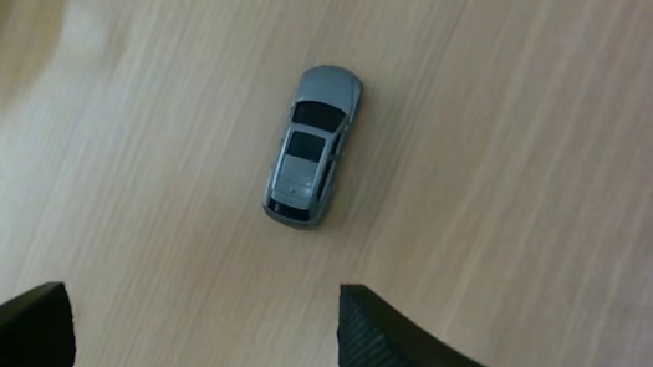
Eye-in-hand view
Wider than 0.044 metres? I mean the grey car at column 311, row 146. Answer yes or no. No.
What depth would a depth sensor at the camera report for the grey car at column 311, row 146, in meters? Just the number. 0.186
real length of the grey car at column 311, row 146, in meters? Just the number. 0.066
